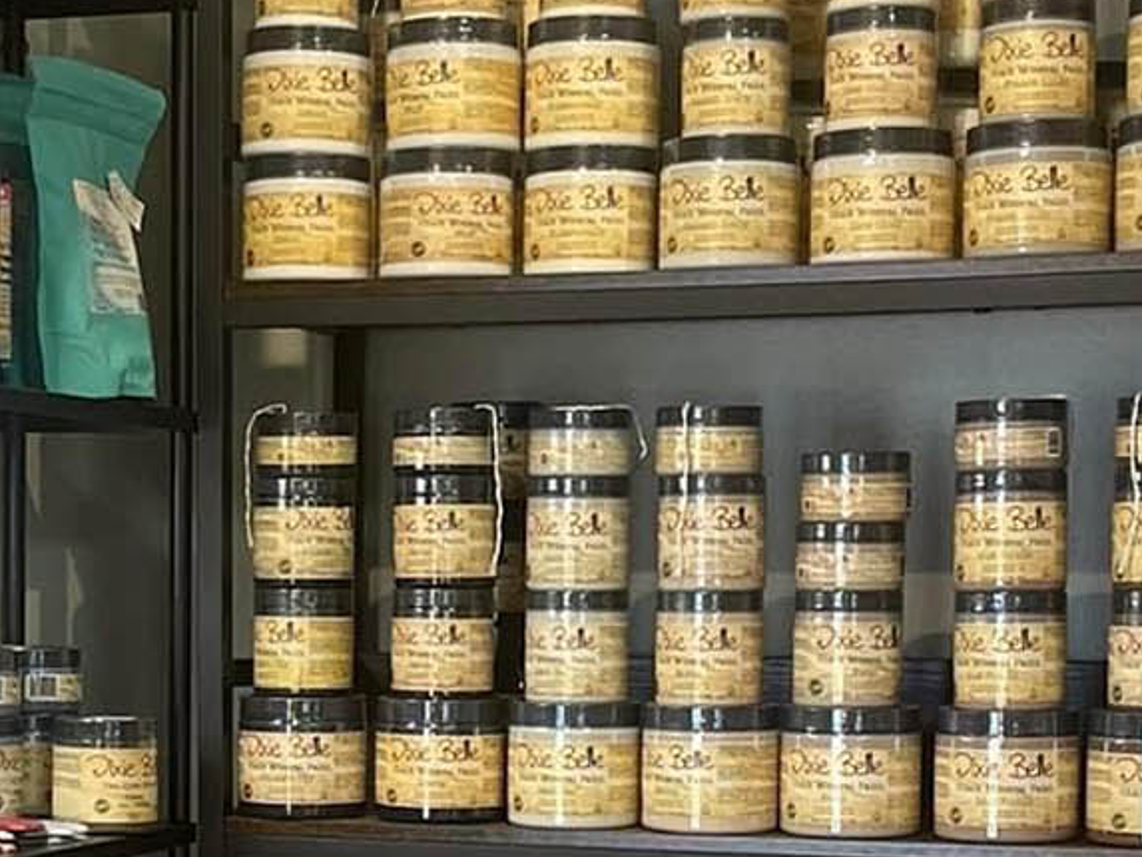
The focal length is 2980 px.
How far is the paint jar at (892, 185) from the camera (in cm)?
214.8
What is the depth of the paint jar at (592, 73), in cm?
220.5
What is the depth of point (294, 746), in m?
2.324
